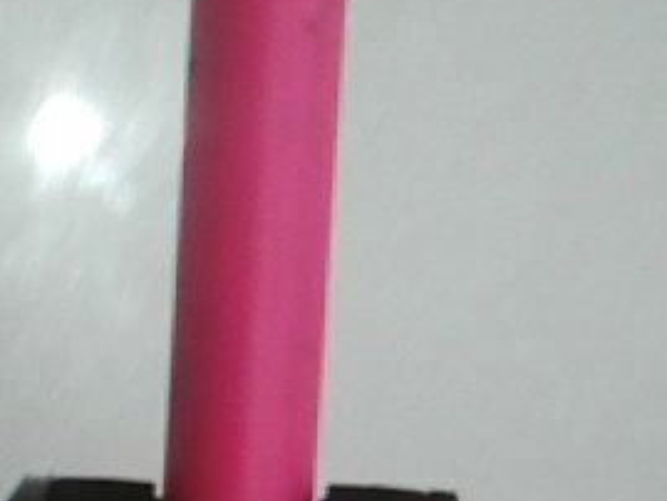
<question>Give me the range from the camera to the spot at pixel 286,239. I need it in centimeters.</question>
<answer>10.6 cm</answer>
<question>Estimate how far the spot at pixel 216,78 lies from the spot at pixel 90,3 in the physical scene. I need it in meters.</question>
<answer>0.159 m</answer>
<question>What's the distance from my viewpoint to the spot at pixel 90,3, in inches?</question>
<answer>10.0 in</answer>
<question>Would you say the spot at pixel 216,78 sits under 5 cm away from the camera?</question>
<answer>nope</answer>
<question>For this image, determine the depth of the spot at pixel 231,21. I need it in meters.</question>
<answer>0.105 m</answer>
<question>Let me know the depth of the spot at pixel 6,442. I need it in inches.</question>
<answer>8.8 in</answer>
